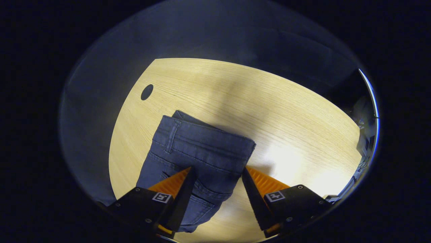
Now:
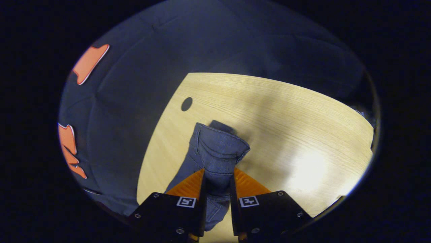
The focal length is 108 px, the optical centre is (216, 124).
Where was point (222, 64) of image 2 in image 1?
[192, 51]
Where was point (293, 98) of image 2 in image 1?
[268, 87]
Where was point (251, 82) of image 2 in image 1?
[219, 68]
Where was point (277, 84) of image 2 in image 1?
[250, 71]
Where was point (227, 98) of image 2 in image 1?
[190, 85]
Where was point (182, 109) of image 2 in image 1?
[142, 98]
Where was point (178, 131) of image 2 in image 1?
[137, 123]
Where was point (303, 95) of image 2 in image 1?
[280, 85]
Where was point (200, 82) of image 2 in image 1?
[164, 67]
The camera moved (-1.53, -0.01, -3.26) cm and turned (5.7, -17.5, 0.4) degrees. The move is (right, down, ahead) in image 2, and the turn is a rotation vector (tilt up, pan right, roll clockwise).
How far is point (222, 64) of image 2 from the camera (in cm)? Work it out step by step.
Match in image 1: (192, 51)
Lens distortion: too large to triangulate
Depth by eye ≈ 44.1 cm
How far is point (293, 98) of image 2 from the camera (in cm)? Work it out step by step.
Match in image 1: (268, 87)
Lens distortion: too large to triangulate
Depth by eye ≈ 16.2 cm
